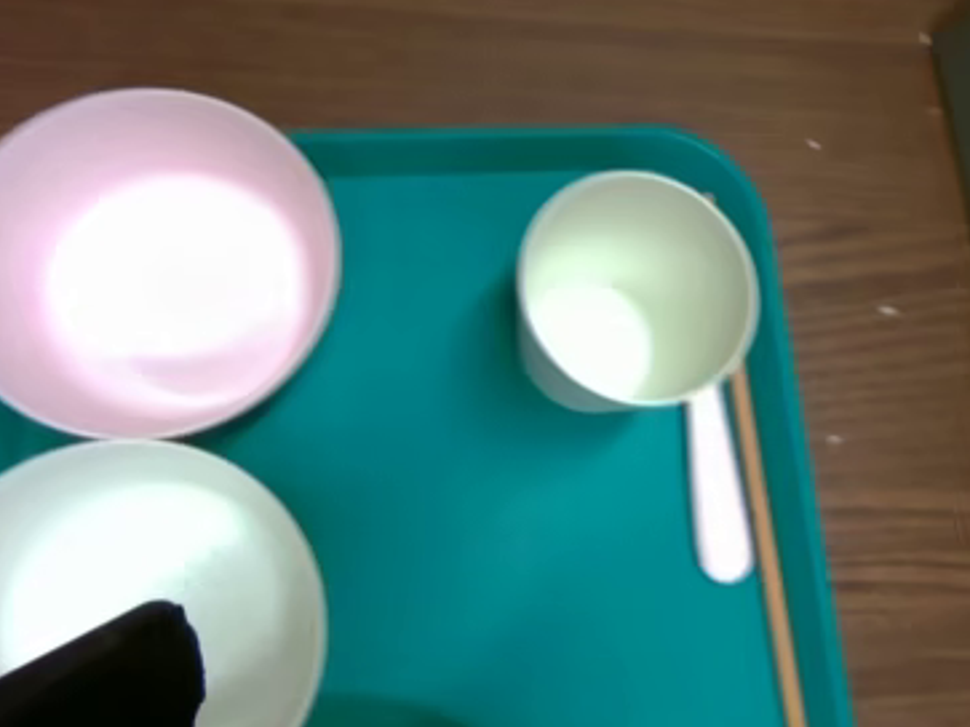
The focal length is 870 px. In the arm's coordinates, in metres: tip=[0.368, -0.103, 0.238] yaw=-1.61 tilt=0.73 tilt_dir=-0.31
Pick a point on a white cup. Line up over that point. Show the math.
White cup: pixel (639, 289)
Spot straight below the gripper: (458, 587)
Error right in the image ≈ 0.065 m
Error up in the image ≈ 0.117 m
Image right, in the arm's axes = (cos(yaw), sin(yaw)) = (cos(-1.61), sin(-1.61)) = (-0.039, -0.999)
Image up, in the arm's axes = (-sin(yaw), cos(yaw)) = (0.999, -0.039)
Move = error right · image right + error up · image up = 0.065 · (-0.039, -0.999) + 0.117 · (0.999, -0.039) = (0.114, -0.069) m
Target = tip + move = (0.368, -0.103) + (0.114, -0.069) = (0.482, -0.172) m
Length of the move = √(0.114² + (-0.069)²) = 0.133 m
Lined up before the move (within 0.02 m)? 0.133 ≥ 0.02, so no
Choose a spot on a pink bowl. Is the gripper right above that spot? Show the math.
Pink bowl: pixel (140, 231)
Spot straight below the gripper: (458, 587)
Error right in the image ≈ -0.123 m
Error up in the image ≈ 0.126 m
Image right, in the arm's axes = (cos(yaw), sin(yaw)) = (cos(-1.61), sin(-1.61)) = (-0.039, -0.999)
Image up, in the arm's axes = (-sin(yaw), cos(yaw)) = (0.999, -0.039)
Move = error right · image right + error up · image up = -0.123 · (-0.039, -0.999) + 0.126 · (0.999, -0.039) = (0.131, 0.118) m
Target = tip + move = (0.368, -0.103) + (0.131, 0.118) = (0.499, 0.015) m
Length of the move = √(0.131² + 0.118²) = 0.176 m
Lined up (within 0.02 m)? 0.176 ≥ 0.02, so no
